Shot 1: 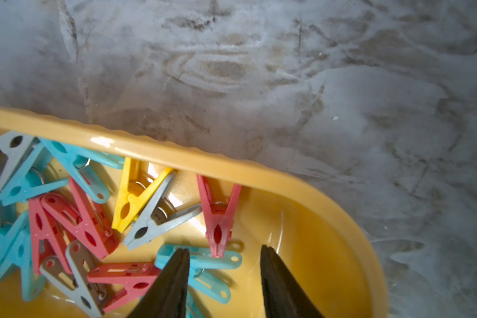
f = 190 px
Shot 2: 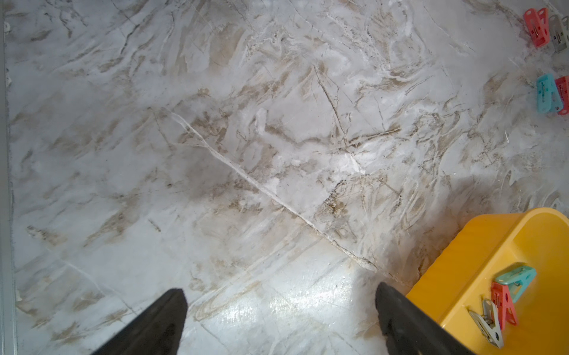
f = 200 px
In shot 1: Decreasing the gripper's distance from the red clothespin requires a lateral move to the left.
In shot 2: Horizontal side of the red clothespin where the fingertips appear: left
